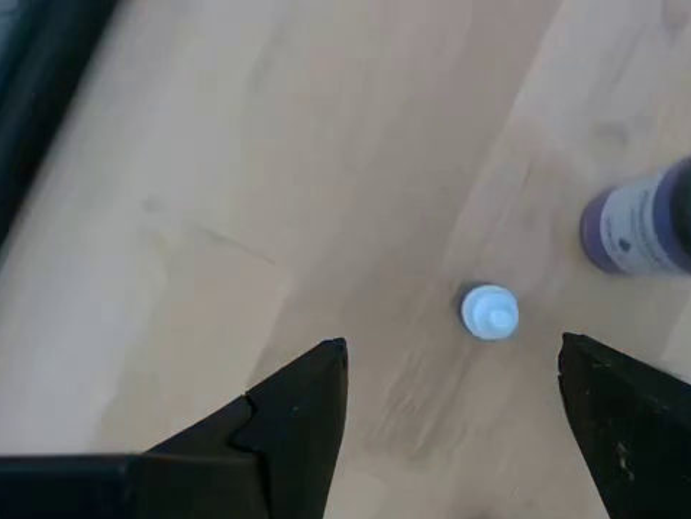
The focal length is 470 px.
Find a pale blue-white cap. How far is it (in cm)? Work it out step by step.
Position in the image: (491, 305)
Edges: (461, 312), (517, 312)
Size in the image = 517 - 461 = 56 px
Actual size ≈ 1.8 cm
Depth = focal length · actual size / size in the image = 470 · 1.8 / 56 = 15.1 cm
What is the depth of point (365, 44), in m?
0.181
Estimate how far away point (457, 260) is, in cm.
18.1
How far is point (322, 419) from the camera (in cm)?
8.3
